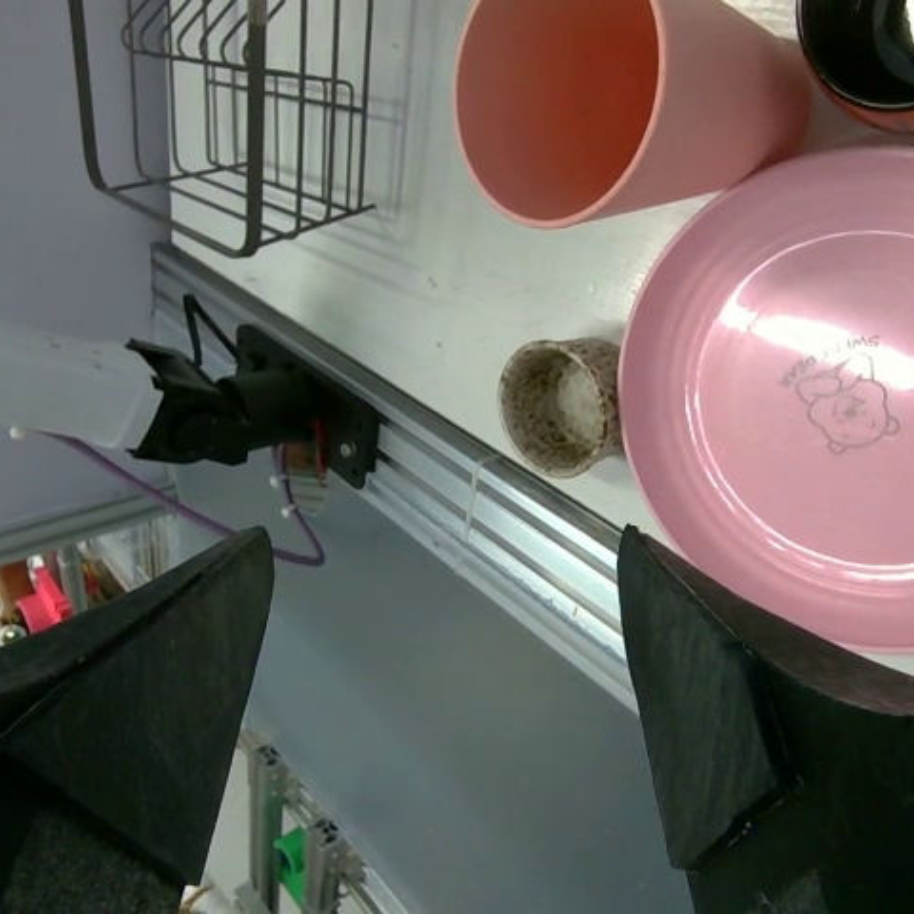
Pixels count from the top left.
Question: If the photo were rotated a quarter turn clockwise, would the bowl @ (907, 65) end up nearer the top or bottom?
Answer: bottom

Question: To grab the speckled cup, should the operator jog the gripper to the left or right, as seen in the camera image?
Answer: right

